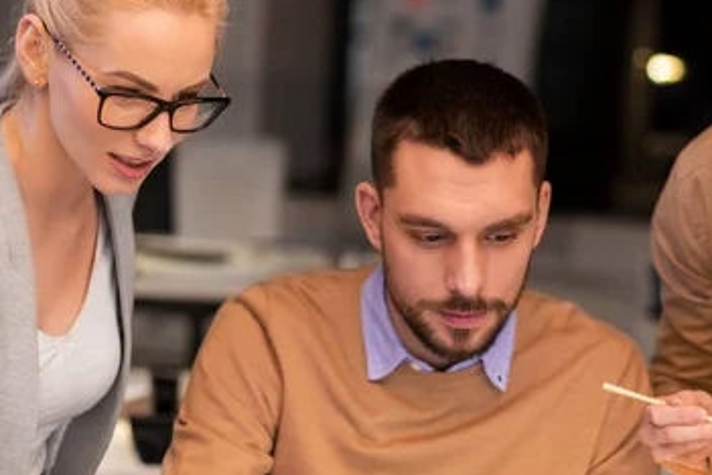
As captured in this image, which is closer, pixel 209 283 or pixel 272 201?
pixel 209 283

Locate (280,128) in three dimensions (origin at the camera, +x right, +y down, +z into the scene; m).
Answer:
(-0.40, -0.59, 8.30)

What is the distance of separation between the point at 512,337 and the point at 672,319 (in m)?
0.33

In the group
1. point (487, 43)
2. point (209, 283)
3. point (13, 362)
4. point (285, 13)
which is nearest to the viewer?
point (13, 362)

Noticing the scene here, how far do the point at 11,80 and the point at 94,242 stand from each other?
210 mm

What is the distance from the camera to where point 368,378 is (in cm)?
179

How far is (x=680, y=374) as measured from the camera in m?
2.04

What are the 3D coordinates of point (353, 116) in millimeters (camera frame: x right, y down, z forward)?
(-10, -657, 8339)

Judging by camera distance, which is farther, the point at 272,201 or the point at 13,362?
the point at 272,201

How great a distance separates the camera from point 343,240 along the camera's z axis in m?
6.53

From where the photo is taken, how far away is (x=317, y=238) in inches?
328

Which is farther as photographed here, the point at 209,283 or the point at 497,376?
the point at 209,283

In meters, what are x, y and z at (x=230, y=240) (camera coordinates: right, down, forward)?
(-0.52, 0.01, 6.33)

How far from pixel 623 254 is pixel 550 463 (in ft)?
21.1

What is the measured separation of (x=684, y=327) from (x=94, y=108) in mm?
890

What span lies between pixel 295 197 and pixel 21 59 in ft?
22.2

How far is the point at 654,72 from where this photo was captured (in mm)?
8184

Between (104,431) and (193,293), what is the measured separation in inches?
111

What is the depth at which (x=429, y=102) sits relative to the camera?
5.71 ft

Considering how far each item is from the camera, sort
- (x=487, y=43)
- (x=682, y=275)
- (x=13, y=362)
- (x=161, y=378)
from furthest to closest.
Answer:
(x=487, y=43), (x=161, y=378), (x=682, y=275), (x=13, y=362)

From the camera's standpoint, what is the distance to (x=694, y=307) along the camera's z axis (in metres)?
2.02

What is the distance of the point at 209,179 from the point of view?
656 cm

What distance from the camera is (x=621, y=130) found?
838 cm
